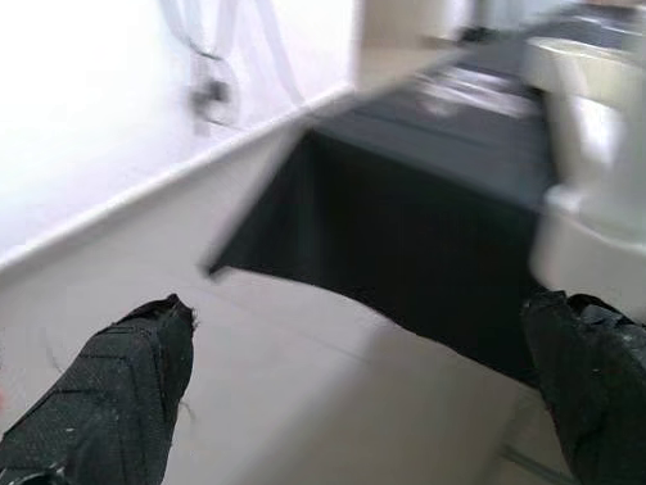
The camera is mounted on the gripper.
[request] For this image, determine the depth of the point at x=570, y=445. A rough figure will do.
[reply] 83 millimeters or so.
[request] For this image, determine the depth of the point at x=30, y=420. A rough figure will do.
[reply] 64 millimeters or so.
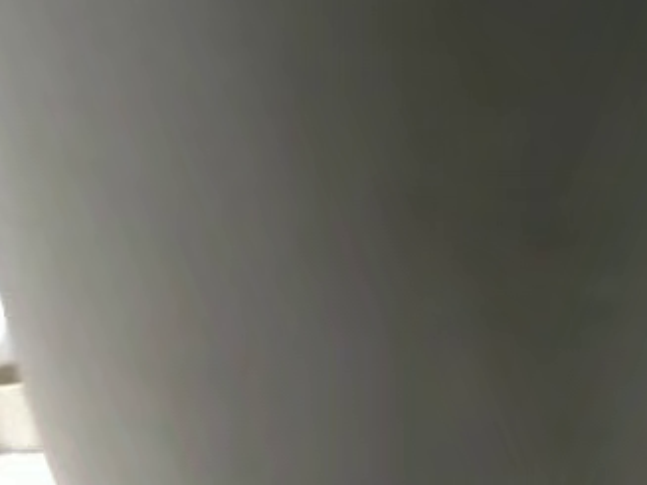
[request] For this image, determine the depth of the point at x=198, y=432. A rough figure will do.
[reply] 51 millimeters or so.
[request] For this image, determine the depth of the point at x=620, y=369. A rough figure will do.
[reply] 48 millimeters or so.
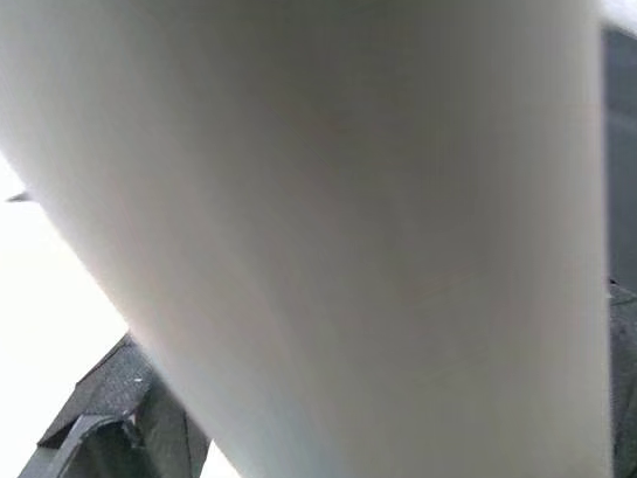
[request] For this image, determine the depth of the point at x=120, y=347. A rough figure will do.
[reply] 73 millimeters or so.
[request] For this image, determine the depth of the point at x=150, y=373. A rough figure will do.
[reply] 68 millimeters or so.
